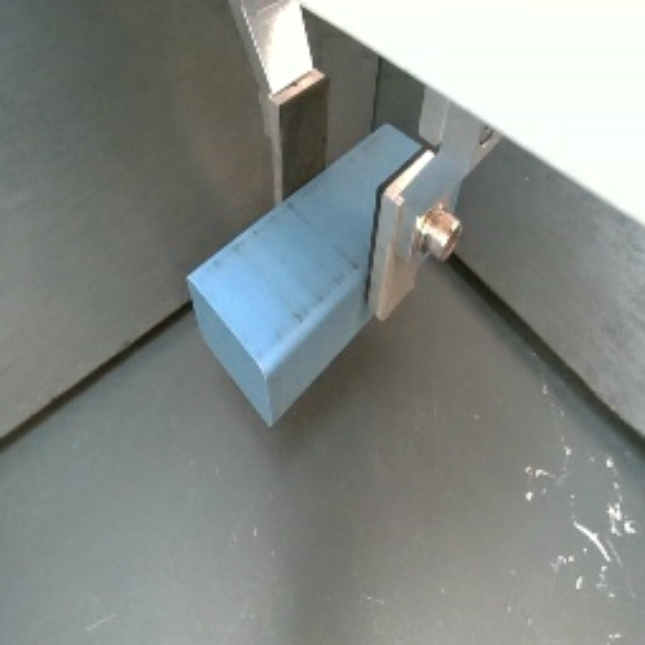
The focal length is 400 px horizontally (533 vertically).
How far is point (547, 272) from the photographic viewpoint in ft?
0.625

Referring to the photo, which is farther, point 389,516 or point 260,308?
point 389,516

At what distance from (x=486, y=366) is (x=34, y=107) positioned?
21.3 centimetres

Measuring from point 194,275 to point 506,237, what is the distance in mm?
152

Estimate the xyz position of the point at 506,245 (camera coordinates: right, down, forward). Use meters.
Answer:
(0.092, -0.029, 0.200)

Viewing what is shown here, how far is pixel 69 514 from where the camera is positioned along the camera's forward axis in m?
0.154

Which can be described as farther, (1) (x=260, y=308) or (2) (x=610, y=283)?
(2) (x=610, y=283)

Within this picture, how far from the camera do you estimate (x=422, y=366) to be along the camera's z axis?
0.193 metres

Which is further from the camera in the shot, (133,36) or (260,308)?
(133,36)

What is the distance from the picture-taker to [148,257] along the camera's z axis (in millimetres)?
182

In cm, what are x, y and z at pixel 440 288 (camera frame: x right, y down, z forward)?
(6.3, -1.4, 21.5)

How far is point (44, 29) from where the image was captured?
0.153 meters

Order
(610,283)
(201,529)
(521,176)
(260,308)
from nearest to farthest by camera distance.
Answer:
(260,308), (201,529), (610,283), (521,176)

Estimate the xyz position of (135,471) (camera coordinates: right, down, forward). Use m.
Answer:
(-0.078, 0.046, 0.163)

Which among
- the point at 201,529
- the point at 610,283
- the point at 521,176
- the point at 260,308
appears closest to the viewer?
the point at 260,308

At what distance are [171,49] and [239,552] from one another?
165 mm

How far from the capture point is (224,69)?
19.1 centimetres

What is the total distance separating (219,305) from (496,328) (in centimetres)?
14.4

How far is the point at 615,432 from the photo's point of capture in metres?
0.182

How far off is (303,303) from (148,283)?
9.1 cm

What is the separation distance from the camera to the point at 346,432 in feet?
0.577

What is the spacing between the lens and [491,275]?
20.3 cm
